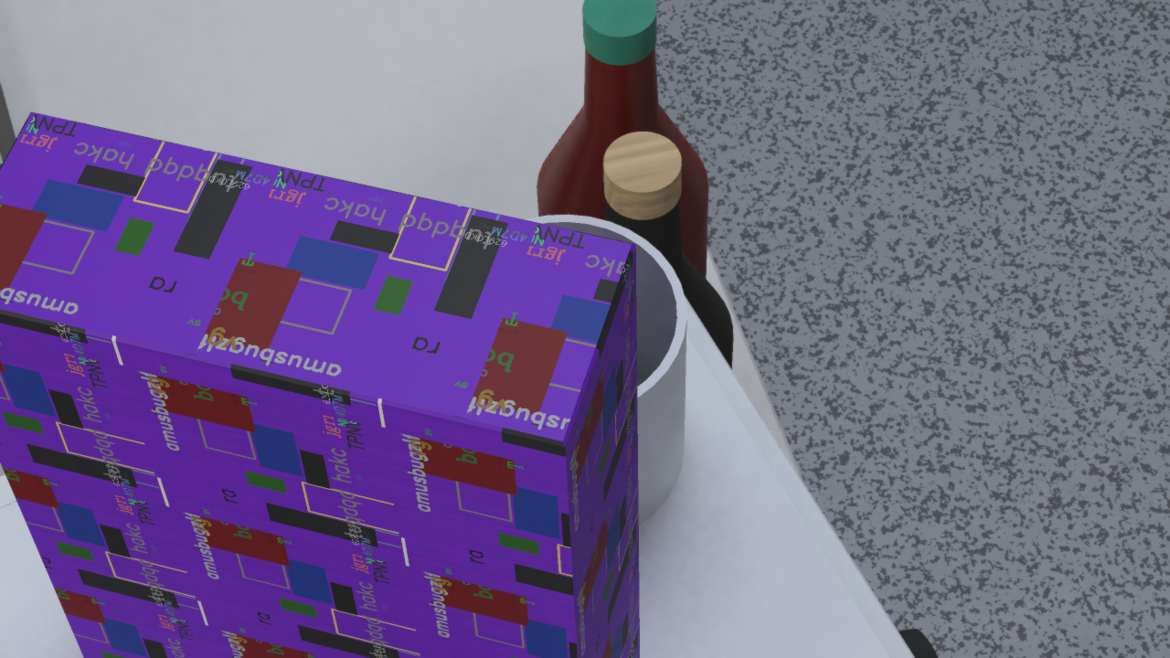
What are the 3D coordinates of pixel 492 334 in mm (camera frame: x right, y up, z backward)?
(-22, -1, -558)

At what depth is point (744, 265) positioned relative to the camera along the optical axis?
6.868 ft

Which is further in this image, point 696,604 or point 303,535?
point 696,604

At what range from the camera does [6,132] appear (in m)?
1.30

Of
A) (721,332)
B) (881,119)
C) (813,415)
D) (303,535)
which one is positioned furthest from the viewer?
(881,119)

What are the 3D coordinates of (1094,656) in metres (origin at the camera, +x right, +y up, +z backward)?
(0.400, -0.257, -1.868)

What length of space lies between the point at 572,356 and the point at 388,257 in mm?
53

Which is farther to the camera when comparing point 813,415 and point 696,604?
point 813,415

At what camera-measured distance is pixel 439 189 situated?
1289 mm

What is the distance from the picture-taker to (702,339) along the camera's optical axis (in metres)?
0.84

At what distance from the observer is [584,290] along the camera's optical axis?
56.5cm

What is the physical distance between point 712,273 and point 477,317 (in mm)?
698

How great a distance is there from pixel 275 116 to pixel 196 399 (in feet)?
2.51

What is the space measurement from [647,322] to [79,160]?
244 mm

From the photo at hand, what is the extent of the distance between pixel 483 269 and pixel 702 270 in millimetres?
517

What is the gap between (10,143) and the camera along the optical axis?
4.254 ft

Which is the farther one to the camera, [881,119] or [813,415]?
[881,119]

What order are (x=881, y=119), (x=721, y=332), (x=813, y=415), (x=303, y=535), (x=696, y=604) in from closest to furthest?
1. (x=303, y=535)
2. (x=696, y=604)
3. (x=721, y=332)
4. (x=813, y=415)
5. (x=881, y=119)

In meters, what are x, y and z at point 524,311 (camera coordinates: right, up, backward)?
(-0.014, 0.004, -0.562)

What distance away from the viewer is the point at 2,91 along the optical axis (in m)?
1.32

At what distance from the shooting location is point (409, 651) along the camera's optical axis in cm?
65.3

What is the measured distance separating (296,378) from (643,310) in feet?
0.80

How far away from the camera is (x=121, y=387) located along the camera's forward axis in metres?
0.58
